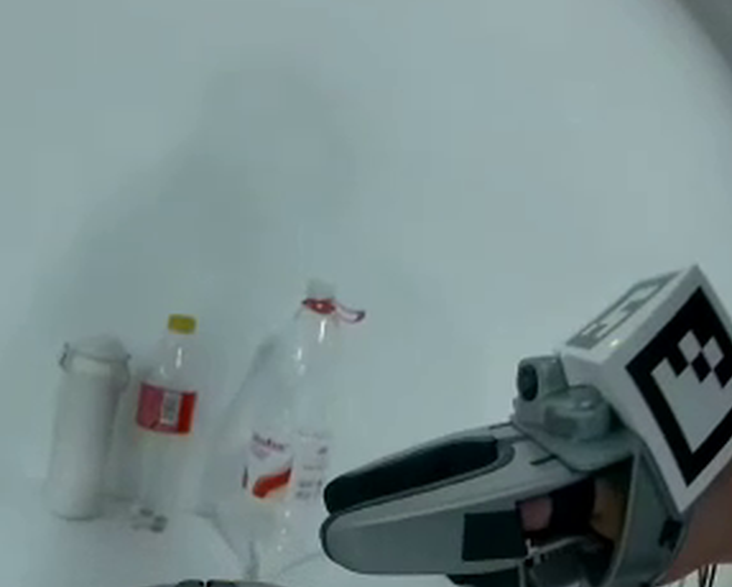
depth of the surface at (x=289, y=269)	46.2 cm
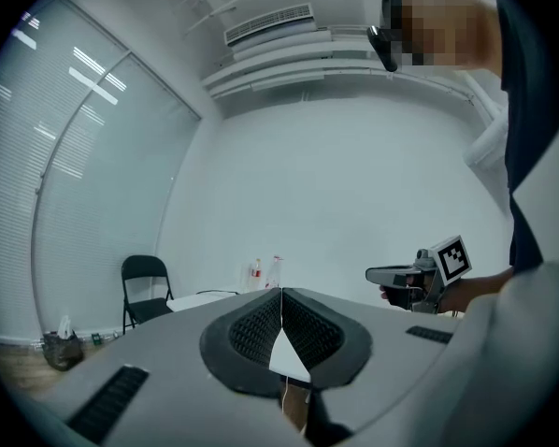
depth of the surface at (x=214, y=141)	158.3 cm
